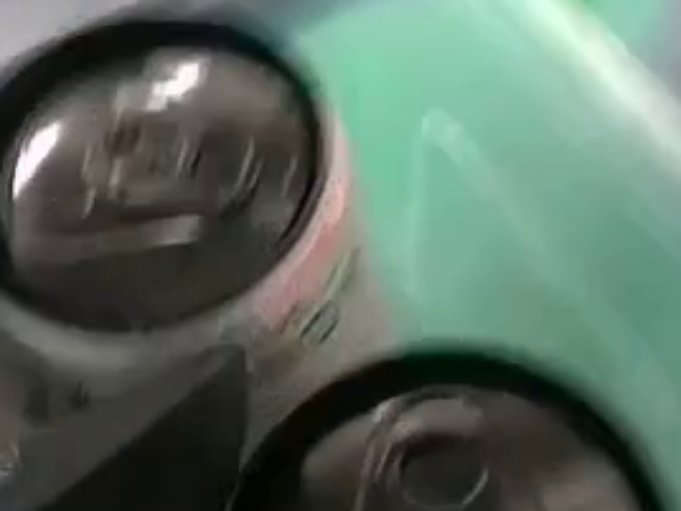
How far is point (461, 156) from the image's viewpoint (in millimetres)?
310

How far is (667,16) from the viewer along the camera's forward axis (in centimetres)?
22.9

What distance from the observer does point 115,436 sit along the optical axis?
82mm

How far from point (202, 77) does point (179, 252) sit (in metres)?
0.030

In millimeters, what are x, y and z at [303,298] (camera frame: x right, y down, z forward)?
(-5, 6, 123)

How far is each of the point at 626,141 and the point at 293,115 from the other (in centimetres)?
5.8

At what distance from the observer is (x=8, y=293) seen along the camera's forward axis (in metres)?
0.121

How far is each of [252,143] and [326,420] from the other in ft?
0.142

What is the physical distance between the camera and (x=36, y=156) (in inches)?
5.11

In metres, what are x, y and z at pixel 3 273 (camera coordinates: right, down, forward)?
(-0.046, 0.002, 0.122)

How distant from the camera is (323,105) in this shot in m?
0.127

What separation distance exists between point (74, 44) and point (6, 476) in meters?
0.082

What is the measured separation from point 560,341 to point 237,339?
0.583 feet

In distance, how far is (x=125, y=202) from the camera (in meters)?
0.124

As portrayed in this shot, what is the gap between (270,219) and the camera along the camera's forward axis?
12.1cm

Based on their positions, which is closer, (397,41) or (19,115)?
(19,115)

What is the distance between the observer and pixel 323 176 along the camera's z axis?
12.3 centimetres

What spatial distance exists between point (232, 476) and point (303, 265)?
1.24 inches

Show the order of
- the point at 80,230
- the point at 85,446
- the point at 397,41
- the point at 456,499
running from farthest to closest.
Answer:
the point at 397,41 → the point at 80,230 → the point at 456,499 → the point at 85,446

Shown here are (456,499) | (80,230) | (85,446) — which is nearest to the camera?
(85,446)

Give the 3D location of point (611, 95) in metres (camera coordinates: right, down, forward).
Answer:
(0.048, -0.028, 0.139)

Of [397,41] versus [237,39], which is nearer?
[237,39]

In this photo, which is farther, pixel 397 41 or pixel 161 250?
pixel 397 41
